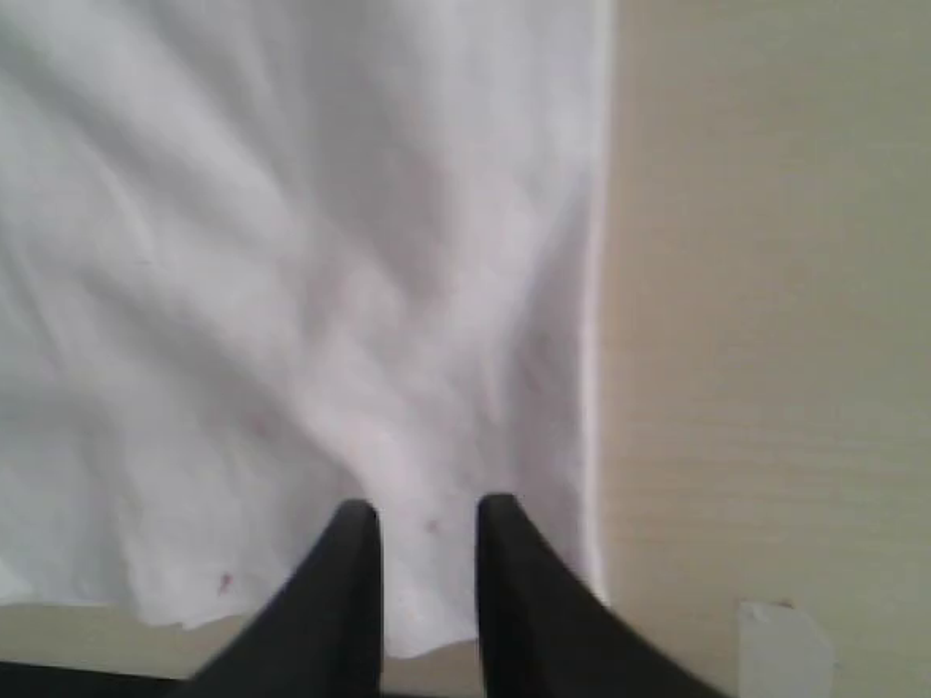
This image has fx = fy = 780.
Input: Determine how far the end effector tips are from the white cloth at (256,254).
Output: That's about 68 mm.
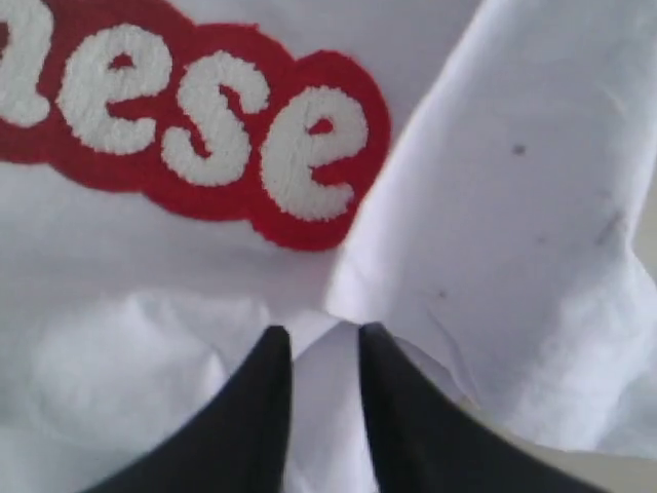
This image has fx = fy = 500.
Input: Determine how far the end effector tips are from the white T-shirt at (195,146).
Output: That's about 94 mm.
